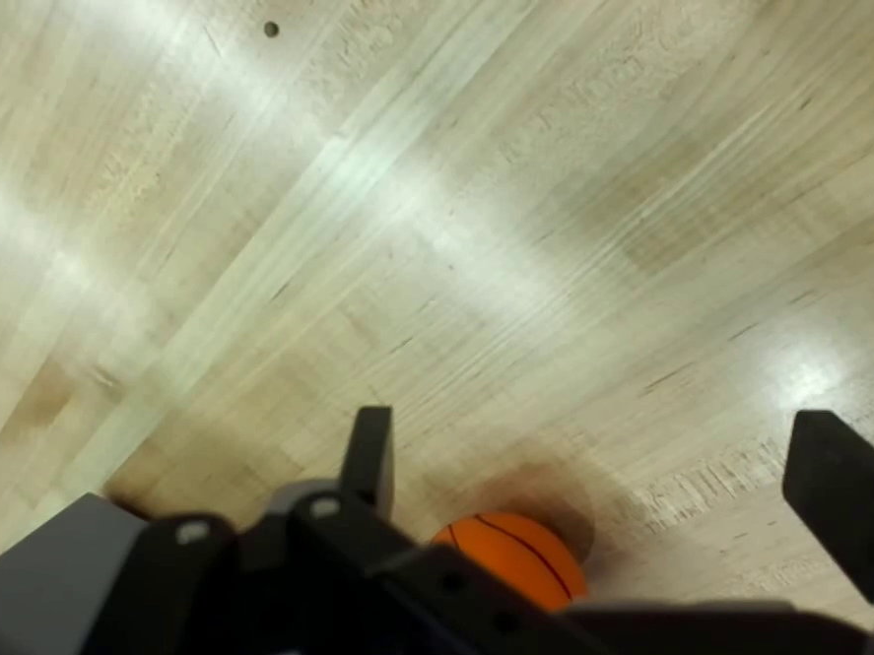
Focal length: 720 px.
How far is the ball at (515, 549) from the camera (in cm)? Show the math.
Physical size ≈ 6.7 cm
Edge pixels: (463, 518), (586, 592)
Size in the image = √((586 - 463)² + (592 - 518)²) = 144 px
Distance = focal length × physical size / size in the image = 720 × 6.7 / 144 = 33.5 cm
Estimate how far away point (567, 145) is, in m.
0.275
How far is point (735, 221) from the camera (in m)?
0.267
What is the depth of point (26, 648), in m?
0.373
